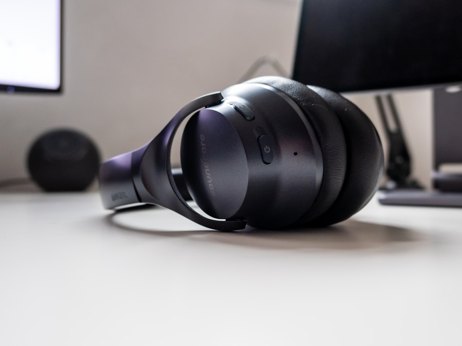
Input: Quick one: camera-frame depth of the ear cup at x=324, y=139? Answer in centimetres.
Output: That's 39.7 centimetres.
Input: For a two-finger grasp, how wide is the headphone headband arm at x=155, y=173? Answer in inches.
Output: Something like 2.8 inches.
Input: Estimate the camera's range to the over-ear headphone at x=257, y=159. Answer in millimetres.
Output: Roughly 385 millimetres from the viewpoint.
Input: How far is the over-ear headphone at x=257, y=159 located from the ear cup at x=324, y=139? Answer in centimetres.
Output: Just about 4.4 centimetres.
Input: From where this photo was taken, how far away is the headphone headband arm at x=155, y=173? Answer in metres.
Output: Maybe 0.426 metres.
